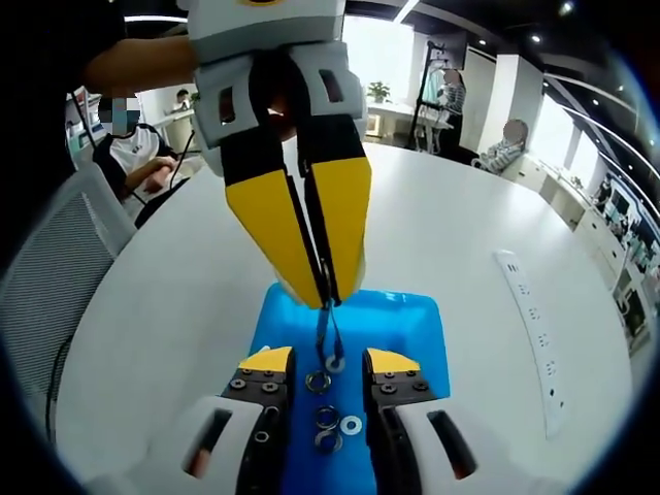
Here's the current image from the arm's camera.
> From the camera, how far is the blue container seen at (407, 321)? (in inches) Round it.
6
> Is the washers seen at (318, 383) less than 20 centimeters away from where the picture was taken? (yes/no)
Yes
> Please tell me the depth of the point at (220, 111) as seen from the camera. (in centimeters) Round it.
7
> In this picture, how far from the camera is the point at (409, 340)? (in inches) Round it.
6
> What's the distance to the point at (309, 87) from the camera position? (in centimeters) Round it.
7
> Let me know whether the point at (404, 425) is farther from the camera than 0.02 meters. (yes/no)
Yes
